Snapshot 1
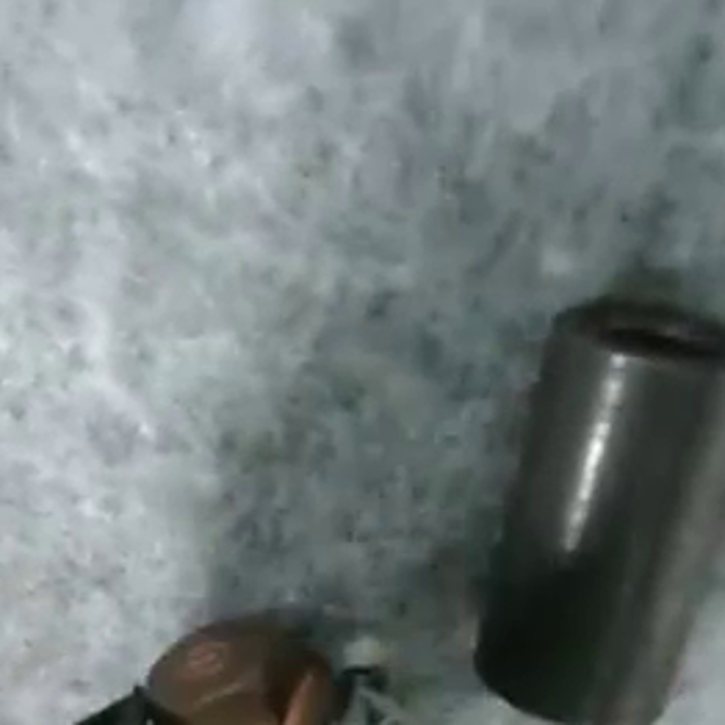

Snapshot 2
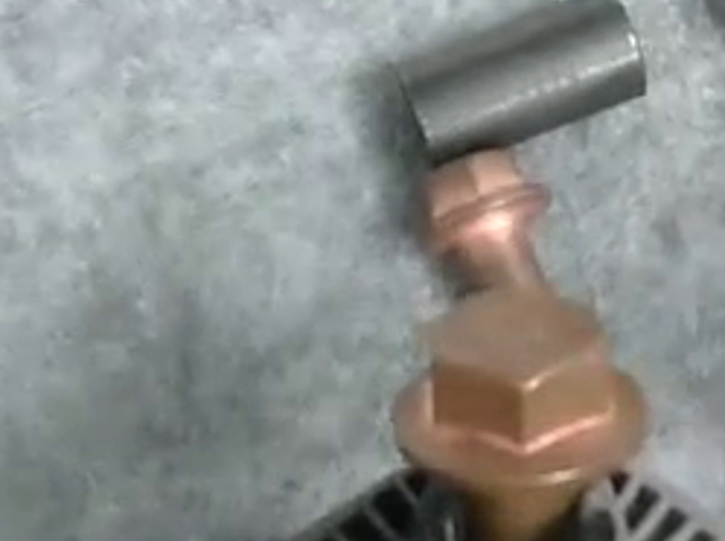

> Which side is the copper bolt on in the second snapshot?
right
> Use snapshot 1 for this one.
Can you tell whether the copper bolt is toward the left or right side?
left
